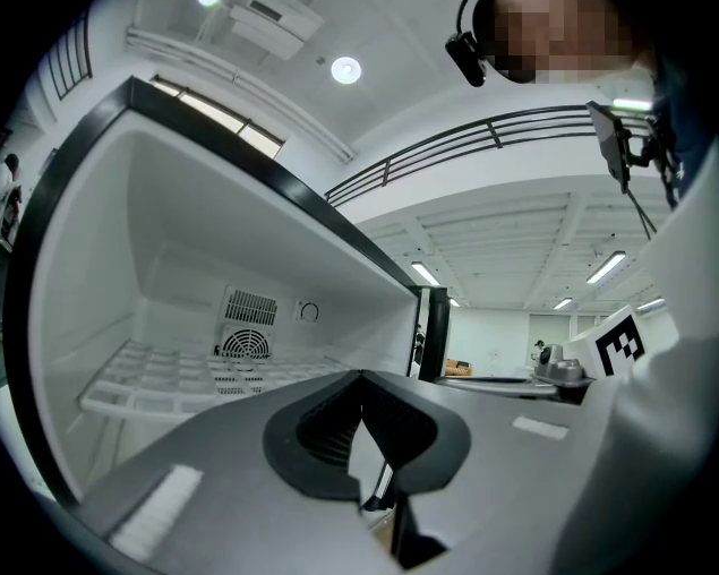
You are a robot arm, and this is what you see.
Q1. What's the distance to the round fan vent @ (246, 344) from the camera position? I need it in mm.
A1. 242 mm.

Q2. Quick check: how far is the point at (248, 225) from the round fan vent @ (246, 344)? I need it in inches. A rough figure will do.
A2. 9 in.

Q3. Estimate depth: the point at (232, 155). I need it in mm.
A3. 65 mm.

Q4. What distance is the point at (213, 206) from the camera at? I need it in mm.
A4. 86 mm.

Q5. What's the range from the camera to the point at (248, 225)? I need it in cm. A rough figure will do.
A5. 11 cm.

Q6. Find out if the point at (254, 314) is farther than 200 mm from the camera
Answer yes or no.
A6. Yes.

